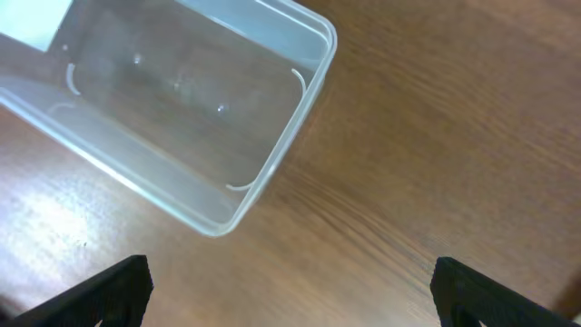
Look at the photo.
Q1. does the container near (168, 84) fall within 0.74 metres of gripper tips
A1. Yep

